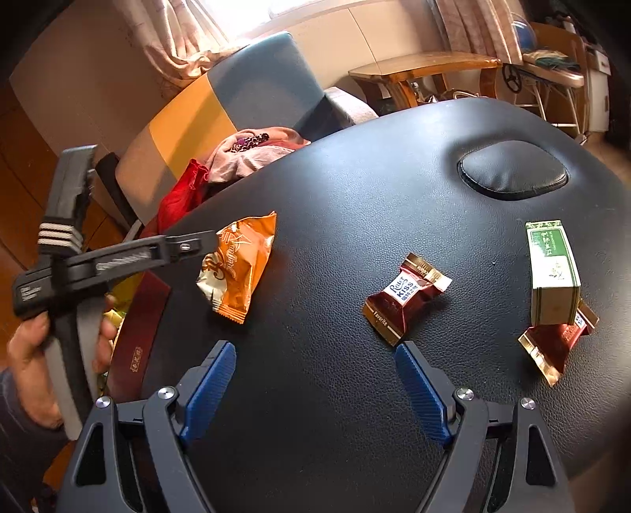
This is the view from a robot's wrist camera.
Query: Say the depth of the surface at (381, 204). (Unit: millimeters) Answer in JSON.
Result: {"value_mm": 240}
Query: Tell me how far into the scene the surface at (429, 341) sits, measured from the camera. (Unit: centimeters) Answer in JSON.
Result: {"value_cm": 14.3}
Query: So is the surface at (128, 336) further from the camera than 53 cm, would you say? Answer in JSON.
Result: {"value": false}
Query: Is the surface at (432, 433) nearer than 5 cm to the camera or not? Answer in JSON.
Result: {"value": false}
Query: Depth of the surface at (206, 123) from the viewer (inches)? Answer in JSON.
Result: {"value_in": 30.7}
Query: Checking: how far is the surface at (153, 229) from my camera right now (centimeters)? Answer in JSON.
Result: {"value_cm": 82.9}
